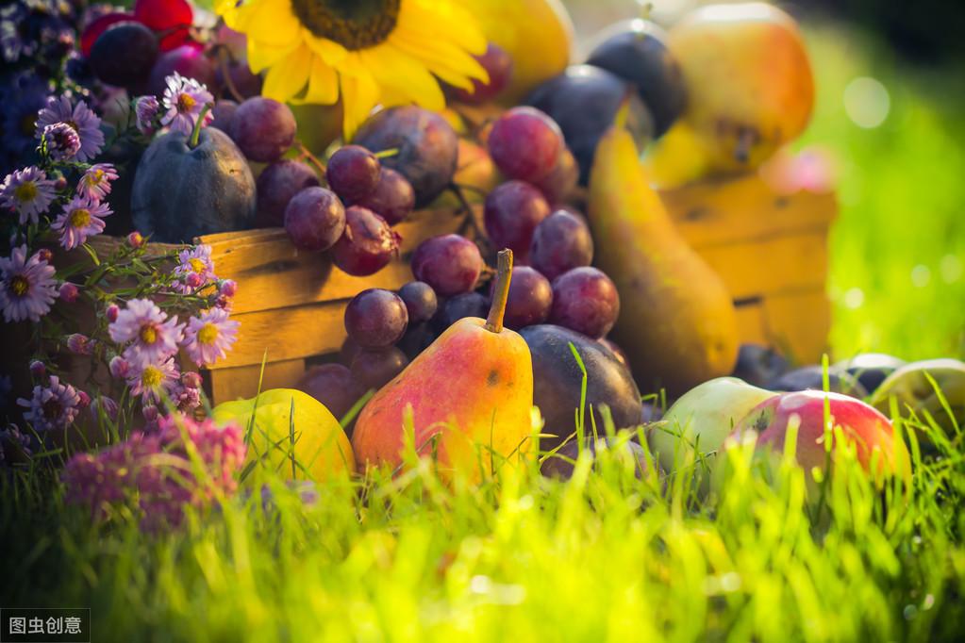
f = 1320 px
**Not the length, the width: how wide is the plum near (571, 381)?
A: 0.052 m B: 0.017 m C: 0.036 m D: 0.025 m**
A

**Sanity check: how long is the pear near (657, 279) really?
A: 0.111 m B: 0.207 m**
A

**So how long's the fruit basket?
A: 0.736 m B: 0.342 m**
B

